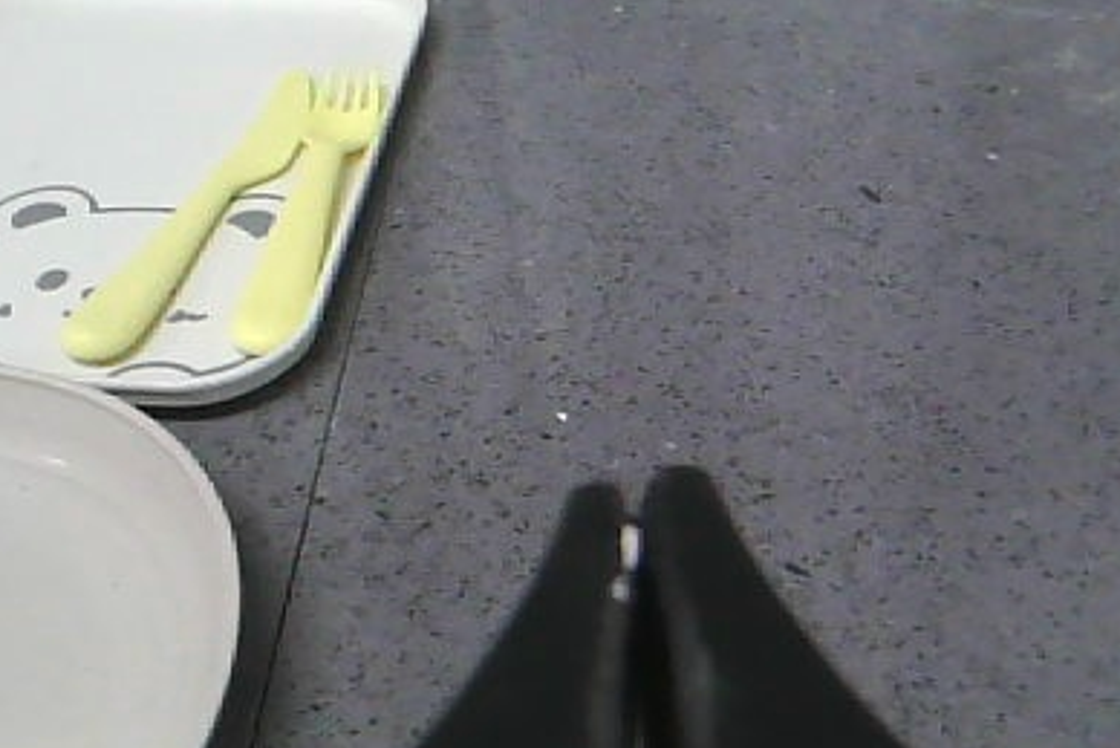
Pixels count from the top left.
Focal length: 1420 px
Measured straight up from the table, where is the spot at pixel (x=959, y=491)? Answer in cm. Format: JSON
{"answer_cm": 0.0}

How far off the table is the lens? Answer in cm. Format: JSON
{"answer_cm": 27.0}

